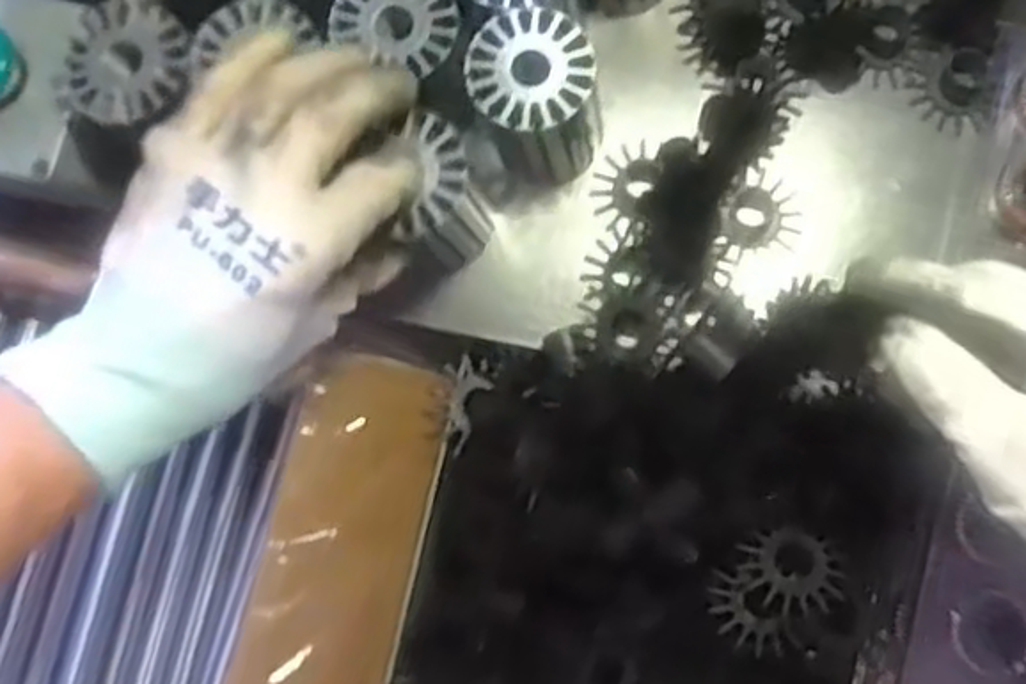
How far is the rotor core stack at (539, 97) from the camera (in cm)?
52.0
